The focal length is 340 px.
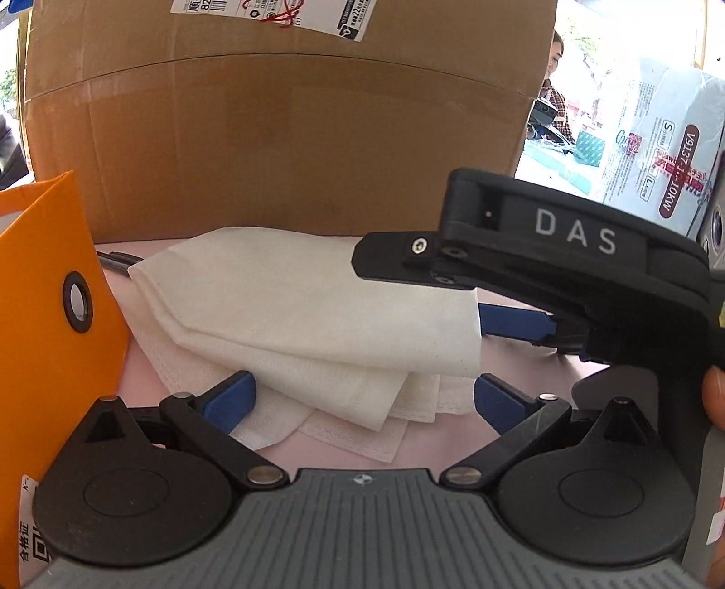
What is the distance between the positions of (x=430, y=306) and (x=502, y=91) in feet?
0.574

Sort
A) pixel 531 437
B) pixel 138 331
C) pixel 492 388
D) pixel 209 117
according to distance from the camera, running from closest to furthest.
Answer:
pixel 531 437 < pixel 492 388 < pixel 138 331 < pixel 209 117

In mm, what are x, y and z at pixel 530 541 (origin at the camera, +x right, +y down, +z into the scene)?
(27, 40, 39)

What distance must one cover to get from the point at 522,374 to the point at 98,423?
0.202m

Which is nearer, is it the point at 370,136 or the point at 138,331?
the point at 138,331

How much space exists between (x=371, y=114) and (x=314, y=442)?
20.3cm

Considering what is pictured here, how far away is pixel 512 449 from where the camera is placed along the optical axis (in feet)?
0.222

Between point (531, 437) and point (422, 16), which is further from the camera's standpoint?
point (422, 16)

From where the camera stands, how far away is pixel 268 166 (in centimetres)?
22.4

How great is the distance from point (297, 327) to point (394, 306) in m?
0.053

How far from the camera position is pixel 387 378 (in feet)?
0.498

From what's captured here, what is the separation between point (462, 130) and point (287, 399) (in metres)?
0.218

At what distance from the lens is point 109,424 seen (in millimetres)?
72

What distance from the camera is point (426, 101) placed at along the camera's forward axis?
8.19 inches

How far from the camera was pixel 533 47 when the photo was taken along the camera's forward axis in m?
0.183

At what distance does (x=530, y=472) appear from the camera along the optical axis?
0.186ft

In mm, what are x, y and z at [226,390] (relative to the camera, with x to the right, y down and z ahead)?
(-50, 35, 113)

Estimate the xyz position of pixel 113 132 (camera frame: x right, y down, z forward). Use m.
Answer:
(-0.180, -0.117, 0.173)

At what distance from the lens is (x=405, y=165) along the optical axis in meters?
0.241

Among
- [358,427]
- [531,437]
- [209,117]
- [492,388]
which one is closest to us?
[531,437]

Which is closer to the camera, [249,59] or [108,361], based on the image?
[108,361]

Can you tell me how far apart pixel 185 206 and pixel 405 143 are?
0.568ft

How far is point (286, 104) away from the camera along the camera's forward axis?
0.195m
